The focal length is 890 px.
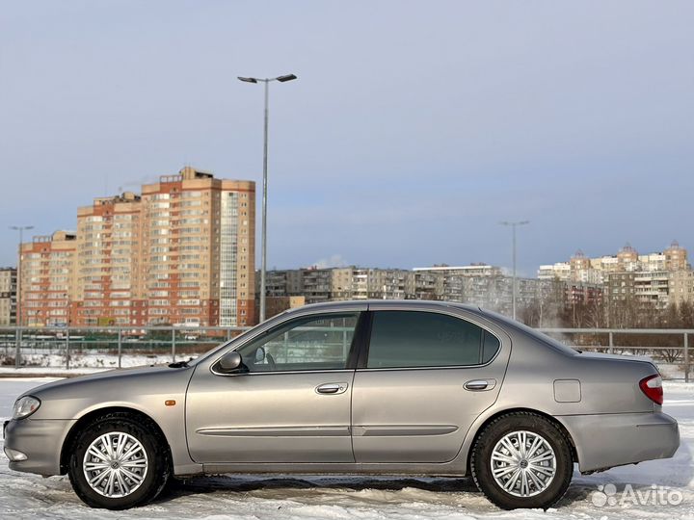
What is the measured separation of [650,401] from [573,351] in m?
0.69

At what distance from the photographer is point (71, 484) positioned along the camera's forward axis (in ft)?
21.1

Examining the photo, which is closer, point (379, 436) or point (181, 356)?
point (379, 436)

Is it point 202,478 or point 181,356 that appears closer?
point 202,478

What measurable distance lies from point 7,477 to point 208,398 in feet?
7.25

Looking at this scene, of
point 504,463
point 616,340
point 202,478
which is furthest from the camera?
point 616,340

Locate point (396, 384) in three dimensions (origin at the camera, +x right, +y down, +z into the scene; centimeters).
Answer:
(35, 88, 629)

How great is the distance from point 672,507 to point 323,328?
283cm

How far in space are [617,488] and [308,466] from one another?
8.37 ft

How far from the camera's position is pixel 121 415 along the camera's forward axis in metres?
6.44

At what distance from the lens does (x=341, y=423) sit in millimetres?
6270

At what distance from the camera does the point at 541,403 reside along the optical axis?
20.4ft

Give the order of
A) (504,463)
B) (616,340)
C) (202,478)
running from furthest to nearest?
(616,340), (202,478), (504,463)

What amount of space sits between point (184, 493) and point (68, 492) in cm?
89

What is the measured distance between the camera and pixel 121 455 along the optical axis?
20.7 feet

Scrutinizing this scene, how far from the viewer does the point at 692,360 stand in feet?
73.4

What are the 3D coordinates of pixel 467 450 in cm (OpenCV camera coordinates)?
(85, 133, 624)

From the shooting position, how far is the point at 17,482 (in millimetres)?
7117

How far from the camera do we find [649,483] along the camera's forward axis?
7.27m

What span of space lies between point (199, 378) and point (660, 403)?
3324 mm

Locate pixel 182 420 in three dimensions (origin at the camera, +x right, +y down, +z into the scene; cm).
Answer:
(-117, 114, 636)

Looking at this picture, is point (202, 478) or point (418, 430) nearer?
point (418, 430)

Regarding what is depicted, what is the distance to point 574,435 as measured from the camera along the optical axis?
6.18 metres
